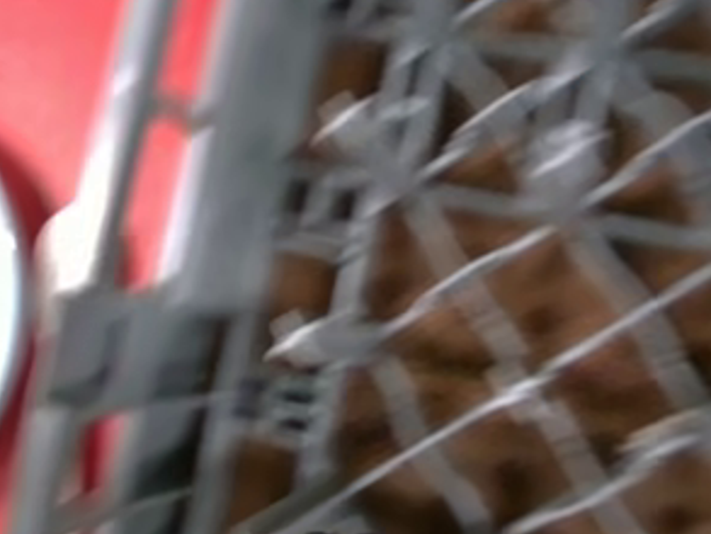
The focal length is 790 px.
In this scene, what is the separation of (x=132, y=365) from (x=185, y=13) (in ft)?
0.49

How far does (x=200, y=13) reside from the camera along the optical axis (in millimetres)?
300

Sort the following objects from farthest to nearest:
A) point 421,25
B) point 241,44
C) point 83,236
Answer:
1. point 421,25
2. point 241,44
3. point 83,236

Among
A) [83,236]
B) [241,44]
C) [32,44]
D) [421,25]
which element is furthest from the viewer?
[32,44]

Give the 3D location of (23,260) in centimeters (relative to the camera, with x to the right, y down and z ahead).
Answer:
(-12.9, -0.2, 30.3)

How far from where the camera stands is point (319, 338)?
0.26m

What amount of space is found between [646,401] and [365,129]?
126 millimetres

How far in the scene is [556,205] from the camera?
25.1 cm

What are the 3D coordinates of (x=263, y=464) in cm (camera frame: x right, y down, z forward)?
(-3.2, 6.8, 27.0)

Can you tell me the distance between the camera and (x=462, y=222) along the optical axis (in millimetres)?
260

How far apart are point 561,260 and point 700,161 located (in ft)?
0.17

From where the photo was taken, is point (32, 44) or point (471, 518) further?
point (32, 44)

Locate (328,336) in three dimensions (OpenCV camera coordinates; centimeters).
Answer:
(-0.9, 2.3, 26.3)

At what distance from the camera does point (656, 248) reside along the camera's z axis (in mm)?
243

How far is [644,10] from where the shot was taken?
246 mm

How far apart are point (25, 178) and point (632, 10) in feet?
0.77

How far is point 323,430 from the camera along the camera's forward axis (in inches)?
10.53

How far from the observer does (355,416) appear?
0.27 meters

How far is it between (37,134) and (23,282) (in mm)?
62

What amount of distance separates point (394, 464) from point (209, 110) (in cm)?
12.9

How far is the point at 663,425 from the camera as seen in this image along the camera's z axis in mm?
240

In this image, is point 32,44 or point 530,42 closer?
point 530,42

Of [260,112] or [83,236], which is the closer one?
[83,236]
